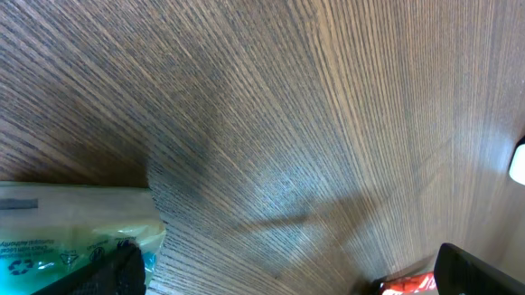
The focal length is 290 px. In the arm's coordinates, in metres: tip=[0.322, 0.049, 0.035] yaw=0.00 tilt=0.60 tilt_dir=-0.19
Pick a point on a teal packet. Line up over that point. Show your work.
Teal packet: pixel (67, 223)
Where the gripper would land: (224, 181)
Gap right in the picture ~ -0.053 m
Gap up in the picture ~ 0.021 m, after correcting for the viewing angle (in raw pixels, the point is below the landing spot)
Picture right, in the arm's axes = (cos(yaw), sin(yaw)) = (cos(0.00), sin(0.00)) = (1.000, 0.000)
Picture up, in the arm's axes = (-sin(yaw), cos(yaw)) = (0.000, 1.000)
Move = gap right * picture right + gap up * picture up = -0.053 * (1.000, 0.000) + 0.021 * (0.000, 1.000) = (-0.053, 0.021) m
Target = tip + move = (0.322, 0.049) + (-0.053, 0.021) = (0.269, 0.070) m
Distance to move = sqrt((-0.053)**2 + 0.021**2) = 0.057 m
Lined up to begin with (within 0.02 m)? 0.057 >= 0.02, so no
